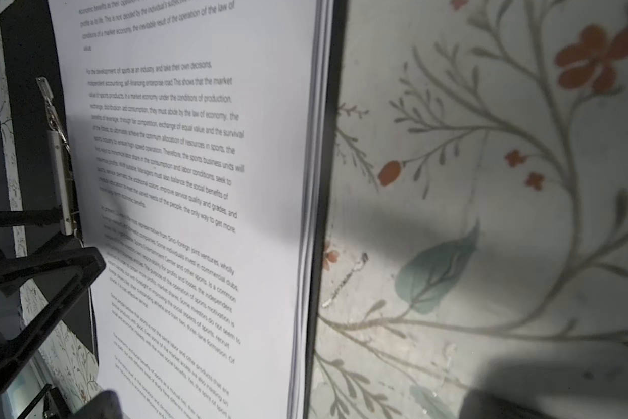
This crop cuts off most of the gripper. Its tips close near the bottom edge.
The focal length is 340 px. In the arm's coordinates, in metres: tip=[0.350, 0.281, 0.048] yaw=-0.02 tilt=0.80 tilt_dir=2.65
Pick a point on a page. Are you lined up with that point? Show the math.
Page: at (183, 8)
Where the gripper would land if lowered straight down: (359, 355)
Gap right in the picture ≈ -0.087 m
Gap up in the picture ≈ 0.128 m
Picture right, in the arm's axes = (cos(yaw), sin(yaw)) = (cos(-0.02), sin(-0.02)) = (1.000, -0.020)
Picture up, in the arm's axes = (-sin(yaw), cos(yaw)) = (0.020, 1.000)
Move = gap right * picture right + gap up * picture up = -0.087 * (1.000, -0.020) + 0.128 * (0.020, 1.000) = (-0.084, 0.130) m
Goal = tip + move = (0.350, 0.281) + (-0.084, 0.130) = (0.266, 0.411) m
Length of the move = sqrt((-0.084)^2 + 0.130^2) = 0.155 m
Lined up (within 0.02 m)? 0.155 >= 0.02, so no
